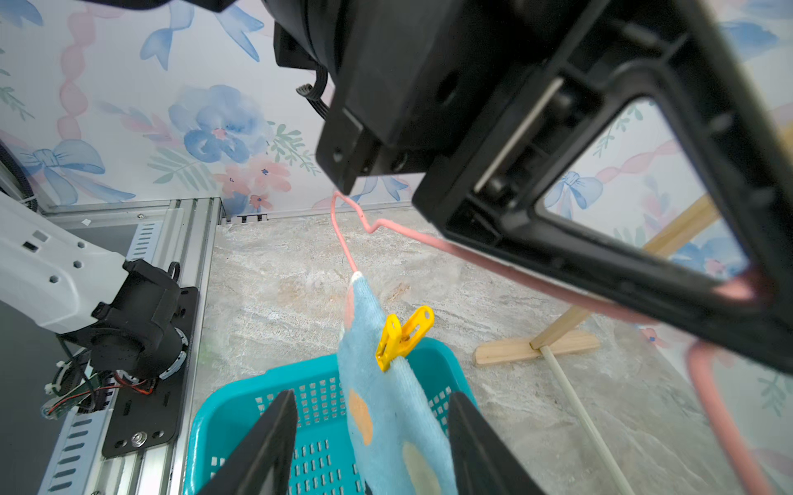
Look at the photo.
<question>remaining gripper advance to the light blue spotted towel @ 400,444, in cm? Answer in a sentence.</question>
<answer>Along where the gripper points, the separation between its tips and the light blue spotted towel @ 400,444 is 4.1 cm.</answer>
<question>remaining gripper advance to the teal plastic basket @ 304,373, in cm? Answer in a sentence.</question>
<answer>Along where the gripper points, the separation between its tips and the teal plastic basket @ 304,373 is 13.6 cm.</answer>
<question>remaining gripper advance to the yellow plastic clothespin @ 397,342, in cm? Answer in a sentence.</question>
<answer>Along where the gripper points, the separation between its tips and the yellow plastic clothespin @ 397,342 is 6.5 cm.</answer>
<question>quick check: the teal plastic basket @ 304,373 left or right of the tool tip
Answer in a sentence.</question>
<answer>The teal plastic basket @ 304,373 lies to the gripper's left.</answer>
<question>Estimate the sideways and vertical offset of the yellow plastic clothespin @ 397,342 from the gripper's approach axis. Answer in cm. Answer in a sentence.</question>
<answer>In the gripper frame, pointing the fingers straight at the yellow plastic clothespin @ 397,342 calls for a shift of 1.0 cm right and 3.7 cm down.</answer>
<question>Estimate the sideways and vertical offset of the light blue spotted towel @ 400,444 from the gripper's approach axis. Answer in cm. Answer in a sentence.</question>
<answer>In the gripper's frame, pointing the fingers straight at the light blue spotted towel @ 400,444 calls for a shift of 1.3 cm right and 9.3 cm down.</answer>
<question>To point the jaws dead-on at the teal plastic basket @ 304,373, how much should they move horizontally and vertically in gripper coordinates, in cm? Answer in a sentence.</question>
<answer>The alignment correction needed for the teal plastic basket @ 304,373 in the gripper's own frame is 7.8 cm left and 14.6 cm down.</answer>
